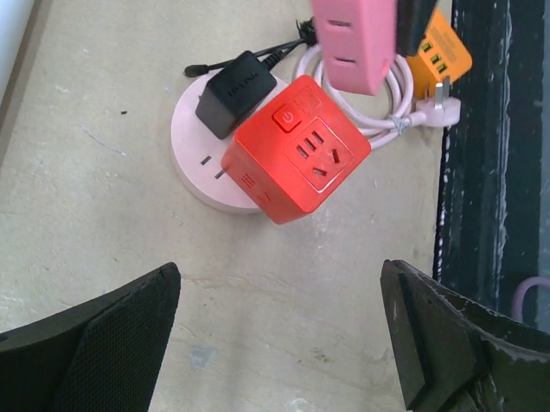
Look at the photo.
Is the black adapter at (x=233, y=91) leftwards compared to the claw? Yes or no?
yes

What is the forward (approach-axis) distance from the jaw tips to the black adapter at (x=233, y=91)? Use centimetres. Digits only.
10.3

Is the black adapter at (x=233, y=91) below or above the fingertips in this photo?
above

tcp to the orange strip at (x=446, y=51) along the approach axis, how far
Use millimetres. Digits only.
232

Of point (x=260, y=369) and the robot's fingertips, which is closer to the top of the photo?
the robot's fingertips

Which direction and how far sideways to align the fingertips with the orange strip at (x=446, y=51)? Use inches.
5.1 right

